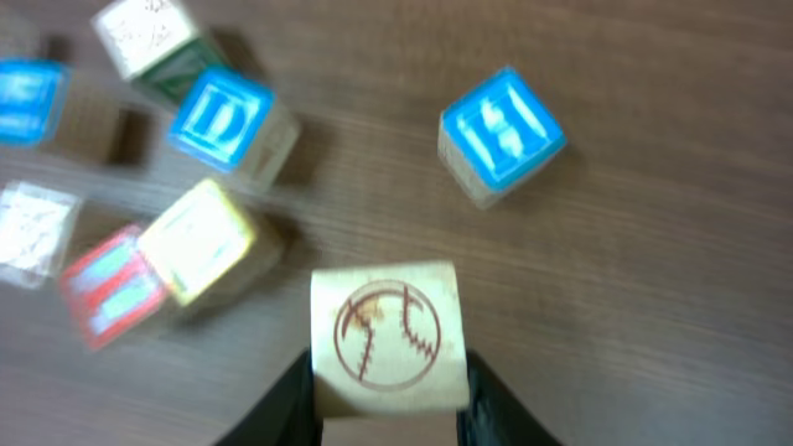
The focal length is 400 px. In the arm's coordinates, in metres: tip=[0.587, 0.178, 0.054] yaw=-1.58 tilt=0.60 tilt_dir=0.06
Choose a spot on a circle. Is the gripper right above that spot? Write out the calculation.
Circle: pixel (394, 295)
Spot straight below the gripper: (391, 369)
Error right in the image ≈ 0.001 m
Error up in the image ≈ 0.017 m
Image right, in the arm's axes = (cos(yaw), sin(yaw)) = (cos(-1.58), sin(-1.58)) = (-0.009, -1.000)
Image up, in the arm's axes = (-sin(yaw), cos(yaw)) = (1.000, -0.009)
Move = error right × image right + error up × image up = 0.001 × (-0.009, -1.000) + 0.017 × (1.000, -0.009) = (0.017, -0.001) m
Target = tip + move = (0.587, 0.178) + (0.017, -0.001) = (0.604, 0.177) m
Distance to move = √(0.017² + (-0.001)²) = 0.017 m
Lined up (within 0.02 m)? 0.017 < 0.02, so yes
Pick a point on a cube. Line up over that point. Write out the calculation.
Cube: pixel (502, 138)
Spot straight below the gripper: (391, 369)
Error right in the image ≈ 0.033 m
Error up in the image ≈ 0.067 m
Image right, in the arm's axes = (cos(yaw), sin(yaw)) = (cos(-1.58), sin(-1.58)) = (-0.009, -1.000)
Image up, in the arm's axes = (-sin(yaw), cos(yaw)) = (1.000, -0.009)
Move = error right × image right + error up × image up = 0.033 × (-0.009, -1.000) + 0.067 × (1.000, -0.009) = (0.067, -0.034) m
Target = tip + move = (0.587, 0.178) + (0.067, -0.034) = (0.654, 0.144) m
Distance to move = √(0.067² + (-0.034)²) = 0.075 m
Lined up before moving (within 0.02 m)? 0.075 ≥ 0.02, so no
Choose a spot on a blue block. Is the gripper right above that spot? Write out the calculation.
Blue block: pixel (224, 110)
Spot straight below the gripper: (391, 369)
Error right in the image ≈ -0.061 m
Error up in the image ≈ 0.079 m
Image right, in the arm's axes = (cos(yaw), sin(yaw)) = (cos(-1.58), sin(-1.58)) = (-0.009, -1.000)
Image up, in the arm's axes = (-sin(yaw), cos(yaw)) = (1.000, -0.009)
Move = error right × image right + error up × image up = -0.061 × (-0.009, -1.000) + 0.079 × (1.000, -0.009) = (0.080, 0.060) m
Target = tip + move = (0.587, 0.178) + (0.080, 0.060) = (0.667, 0.238) m
Distance to move = √(0.080² + 0.060²) = 0.100 m
Lined up (within 0.02 m)? 0.100 ≥ 0.02, so no
